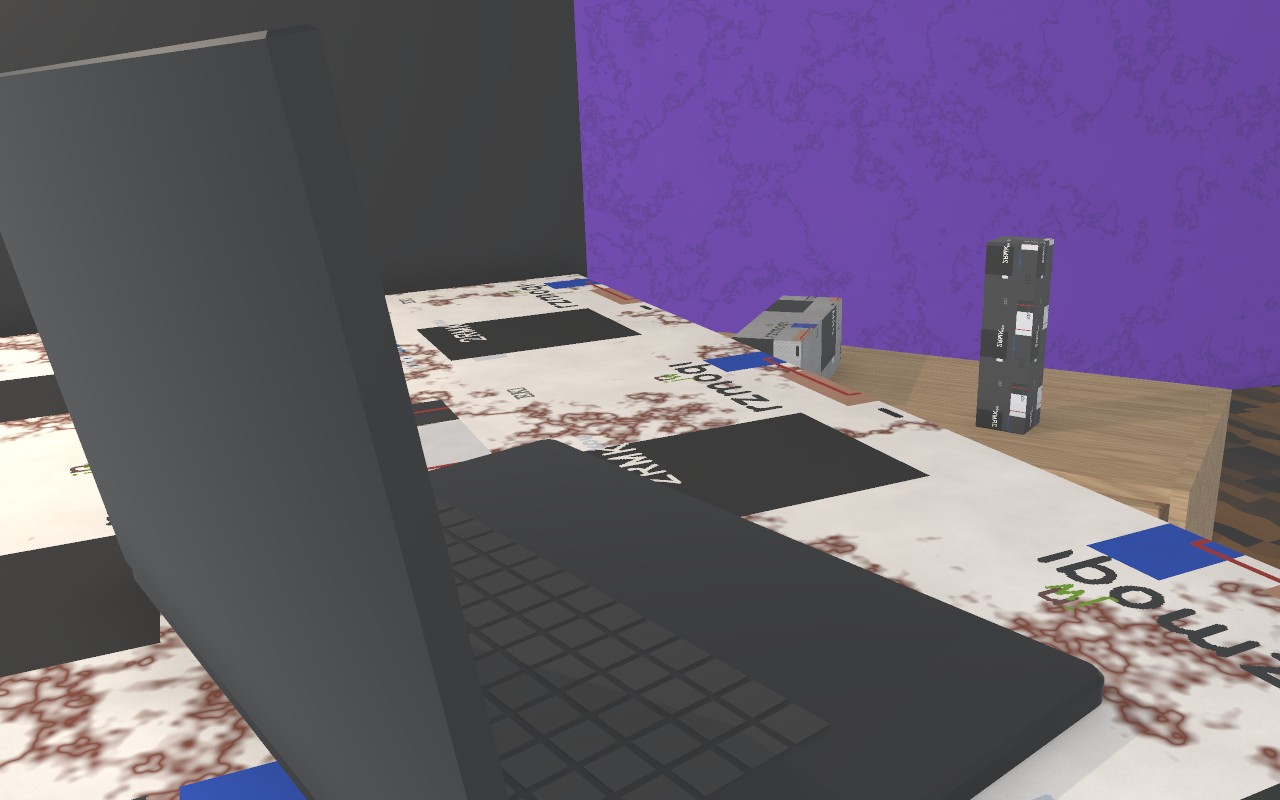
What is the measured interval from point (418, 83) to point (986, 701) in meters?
0.93

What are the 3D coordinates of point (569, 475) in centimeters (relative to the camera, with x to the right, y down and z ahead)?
(-3.8, 4.0, 56.4)

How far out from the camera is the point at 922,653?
1.246 ft

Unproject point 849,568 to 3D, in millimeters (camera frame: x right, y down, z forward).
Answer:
(89, 72, 447)

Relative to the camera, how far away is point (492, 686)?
1.210 ft

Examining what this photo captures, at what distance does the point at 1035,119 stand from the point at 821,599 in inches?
103.30

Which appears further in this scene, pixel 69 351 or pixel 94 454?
pixel 94 454

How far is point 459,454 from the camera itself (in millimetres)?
638

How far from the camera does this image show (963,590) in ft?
1.48

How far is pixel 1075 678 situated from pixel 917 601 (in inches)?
2.77

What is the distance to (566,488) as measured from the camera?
546mm

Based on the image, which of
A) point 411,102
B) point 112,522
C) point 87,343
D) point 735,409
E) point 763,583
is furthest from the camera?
point 411,102

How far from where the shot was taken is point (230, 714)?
37.9 cm

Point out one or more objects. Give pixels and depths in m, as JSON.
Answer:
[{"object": "laptop", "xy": [330, 526], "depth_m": 0.204}]

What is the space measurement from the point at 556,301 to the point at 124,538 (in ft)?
2.12

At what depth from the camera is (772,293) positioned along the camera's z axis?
2.72m

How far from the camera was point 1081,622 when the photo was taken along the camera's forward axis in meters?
0.42

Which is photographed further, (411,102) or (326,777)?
(411,102)
